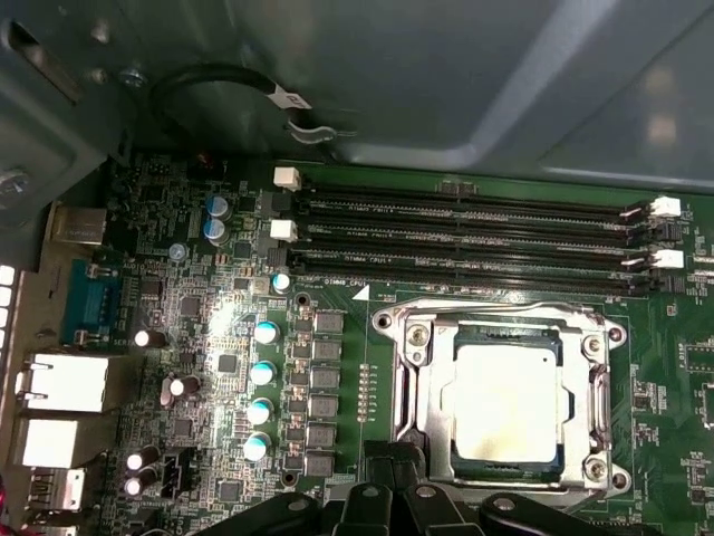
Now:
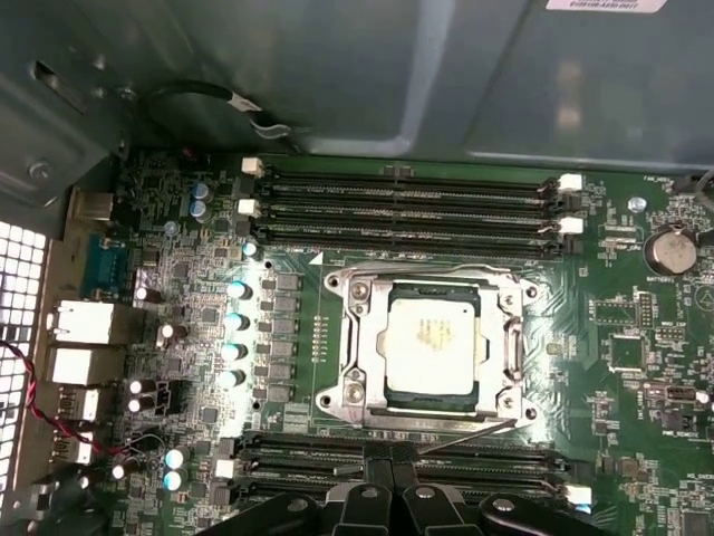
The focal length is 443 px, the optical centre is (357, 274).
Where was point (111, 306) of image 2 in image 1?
[104, 361]
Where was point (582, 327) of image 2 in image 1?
[674, 376]
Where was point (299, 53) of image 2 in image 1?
[382, 33]
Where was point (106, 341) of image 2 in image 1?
[98, 408]
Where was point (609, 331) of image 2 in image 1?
[702, 380]
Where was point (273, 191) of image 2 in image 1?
[310, 209]
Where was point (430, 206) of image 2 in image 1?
[497, 230]
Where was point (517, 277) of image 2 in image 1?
[600, 317]
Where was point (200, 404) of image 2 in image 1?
[217, 478]
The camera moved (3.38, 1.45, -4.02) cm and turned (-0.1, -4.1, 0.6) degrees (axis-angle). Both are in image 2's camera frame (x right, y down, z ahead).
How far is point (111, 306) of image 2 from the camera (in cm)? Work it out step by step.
Same point in image 1: (104, 361)
Lens distortion: small
With the camera's turn undone = (104, 361) rotated by (0.1, 4.1, -0.6) degrees = (145, 359)
Parallax in y = 359 - 306 = 53 px
Pixels from centre = 359 - 274 = 85 px
Depth = (focal length * move down - pixels from centre * move ahead) / parallax = (443 * 1.45 - 85 * (-4.02)) / 53 = (642.35 - (-341.7)) / 53 = 984.05 / 53 = 18.6 cm
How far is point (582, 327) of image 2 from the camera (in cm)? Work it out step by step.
Same point in image 1: (674, 376)
Lens distortion: small
With the camera's turn undone = (674, 376) rotated by (0.1, 4.1, -0.6) degrees = (726, 377)
Parallax in x = 726 - 582 = 144 px
Pixels from centre = 726 - 357 = 369 px
Depth = (focal length * move right - pixels from centre * move ahead) / parallax = (443 * 3.38 - 369 * (-4.02)) / 144 = (1497.34 - (-1483.38)) / 144 = 2980.72 / 144 = 20.7 cm
